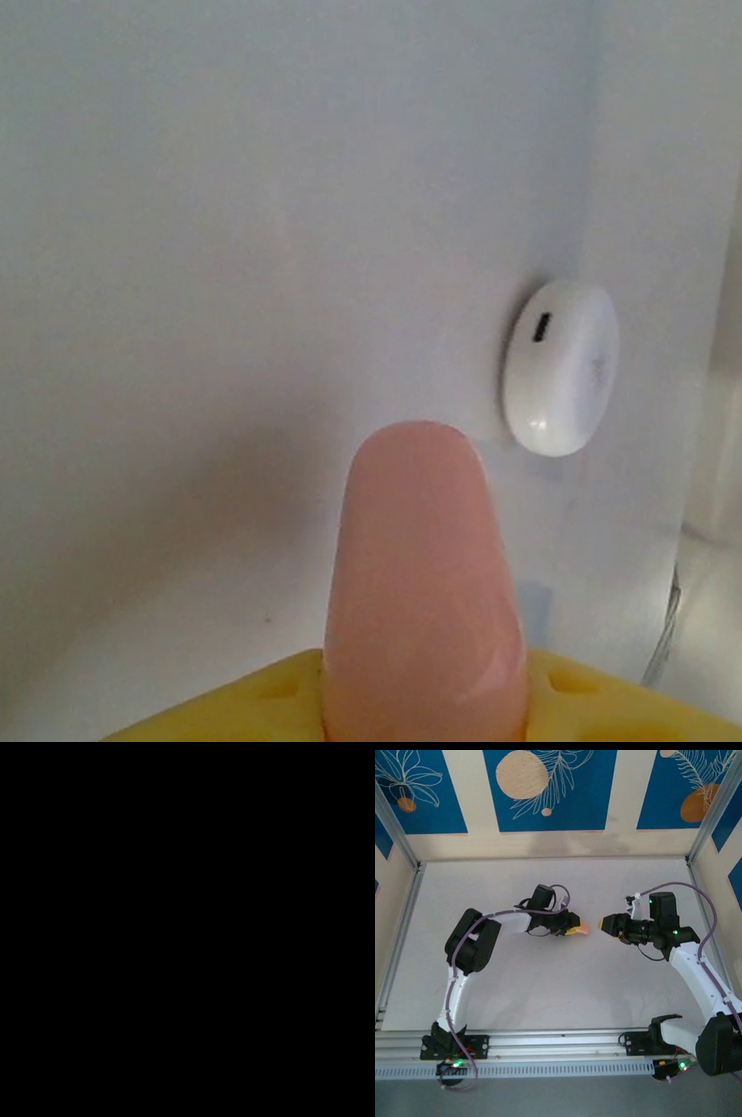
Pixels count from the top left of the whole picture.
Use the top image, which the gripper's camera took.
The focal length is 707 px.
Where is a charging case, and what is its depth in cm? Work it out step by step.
Pixel: (561, 370)
Edges: (538, 454), (581, 285)
Size in pixels = sqrt((581 - 538)^2 + (454 - 285)^2) = 174 px
Actual size: about 4.7 cm
Depth = focal length * actual size / size in pixels = 707 * 4.7 / 174 = 19.1 cm
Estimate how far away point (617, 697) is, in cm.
7.2
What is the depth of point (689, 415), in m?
0.482
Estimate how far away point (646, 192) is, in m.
0.276
